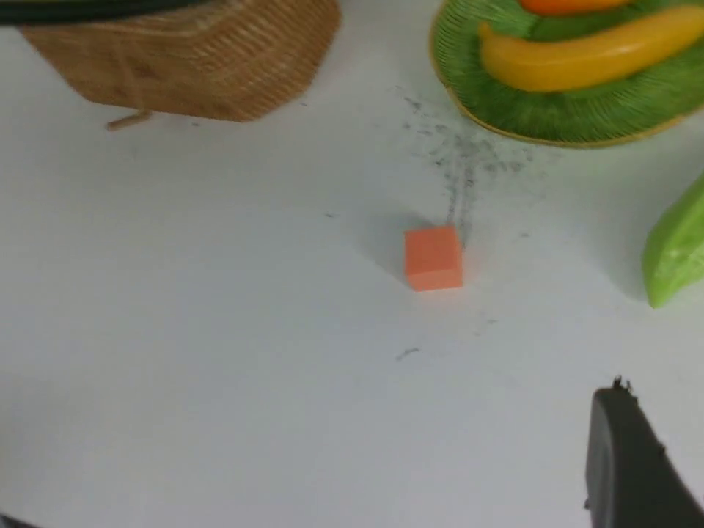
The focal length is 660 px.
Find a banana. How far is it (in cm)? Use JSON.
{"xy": [570, 64], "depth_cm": 48.3}
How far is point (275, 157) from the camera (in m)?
0.57
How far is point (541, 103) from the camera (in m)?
0.52
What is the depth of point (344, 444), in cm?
45.7
